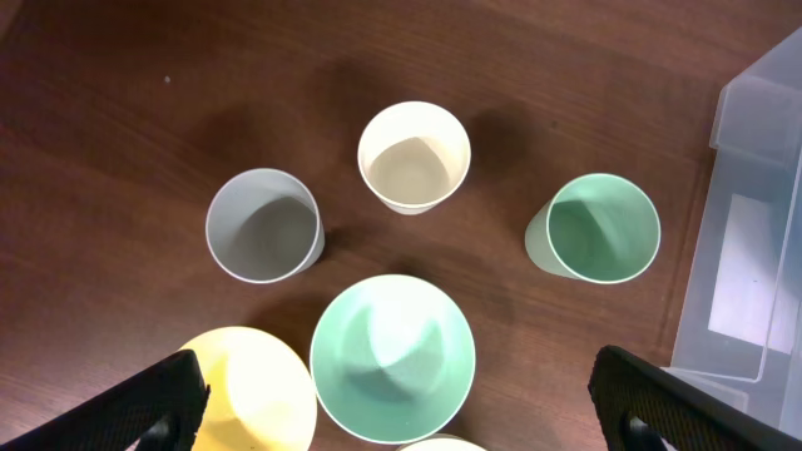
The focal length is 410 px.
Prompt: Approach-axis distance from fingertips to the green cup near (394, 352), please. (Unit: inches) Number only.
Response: 7

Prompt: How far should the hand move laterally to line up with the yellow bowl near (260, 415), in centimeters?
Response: 12 to the left

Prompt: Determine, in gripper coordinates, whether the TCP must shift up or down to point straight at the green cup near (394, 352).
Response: down

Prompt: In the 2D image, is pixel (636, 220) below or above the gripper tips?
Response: above

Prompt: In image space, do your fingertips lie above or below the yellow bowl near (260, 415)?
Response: above

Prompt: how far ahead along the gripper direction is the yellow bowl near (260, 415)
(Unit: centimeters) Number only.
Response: 16

